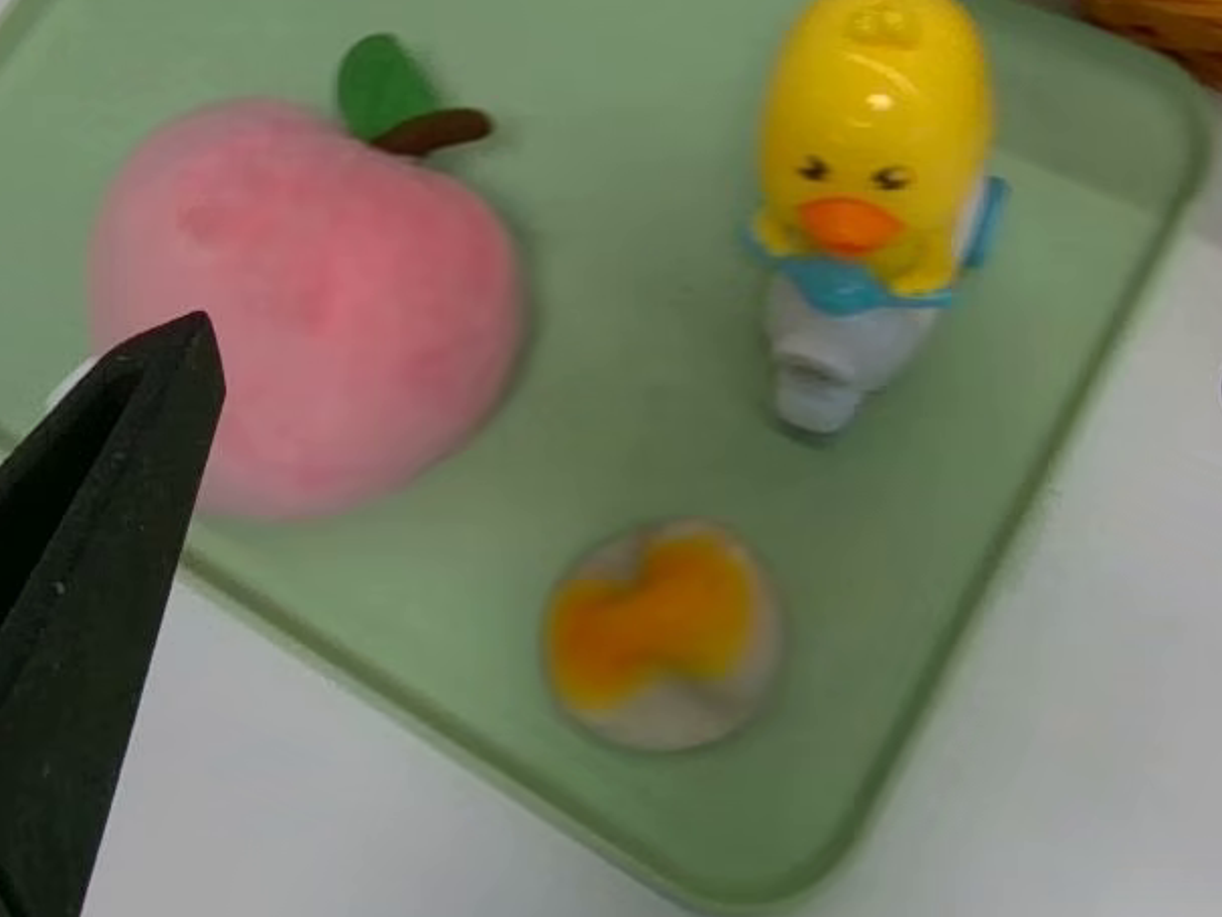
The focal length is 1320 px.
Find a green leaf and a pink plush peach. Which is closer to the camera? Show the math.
Green leaf: at (384, 91), depth ≈ 37.2 cm
Pink plush peach: at (277, 227), depth ≈ 32.0 cm
Comparison: 32.0 < 37.2
Closer to the camera: pink plush peach
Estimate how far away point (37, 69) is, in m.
0.465
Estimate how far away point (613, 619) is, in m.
0.312
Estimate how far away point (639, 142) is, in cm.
41.2
